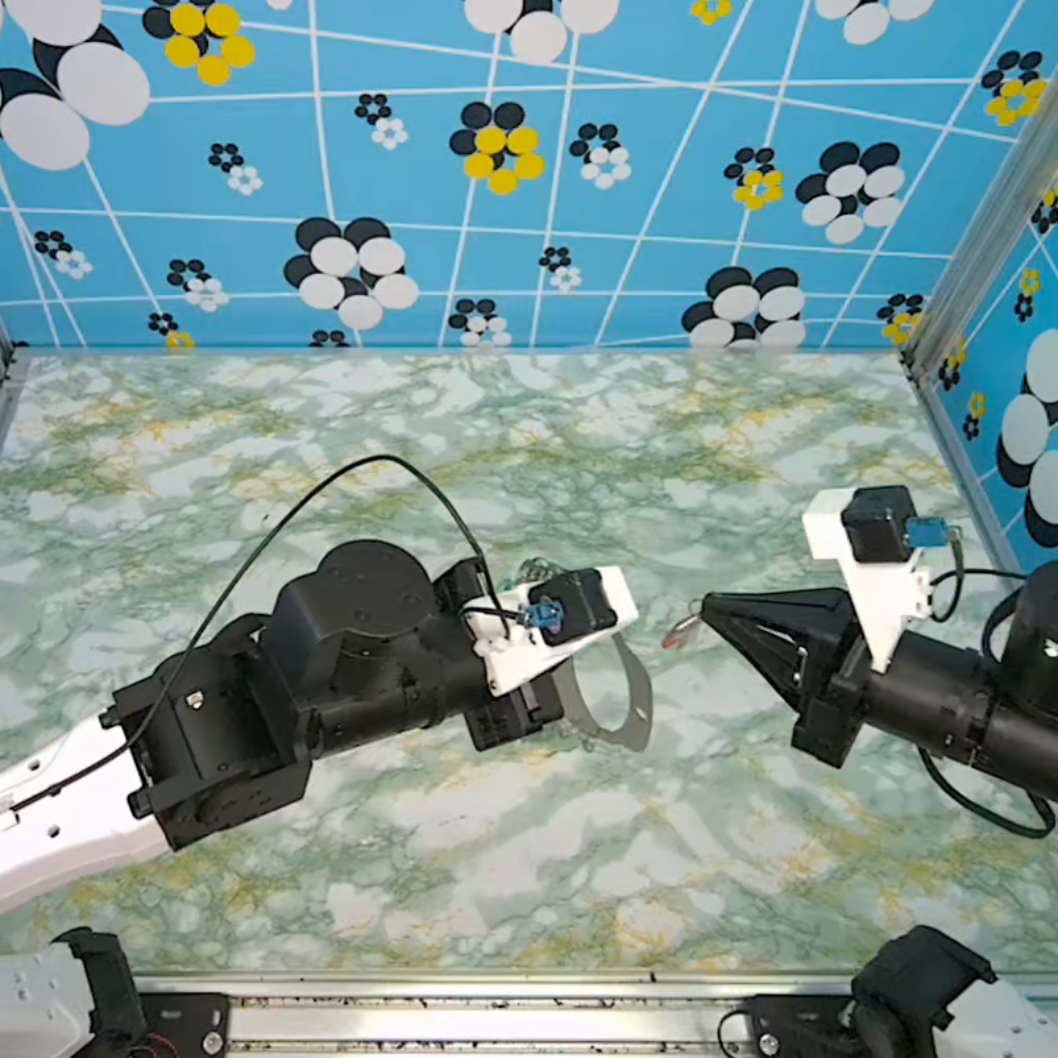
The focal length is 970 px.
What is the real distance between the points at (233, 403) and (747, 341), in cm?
66.2
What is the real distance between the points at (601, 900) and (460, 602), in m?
0.419
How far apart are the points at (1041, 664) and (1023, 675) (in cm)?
1.5
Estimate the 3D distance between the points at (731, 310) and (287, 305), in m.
0.556
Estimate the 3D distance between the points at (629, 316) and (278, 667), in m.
0.871
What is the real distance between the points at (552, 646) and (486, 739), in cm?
10.9
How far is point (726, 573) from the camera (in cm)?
102.7
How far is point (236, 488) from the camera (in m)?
1.099
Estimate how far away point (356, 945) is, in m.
0.803
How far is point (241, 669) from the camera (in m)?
0.498
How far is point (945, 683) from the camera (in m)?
0.497
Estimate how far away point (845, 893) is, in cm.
82.3
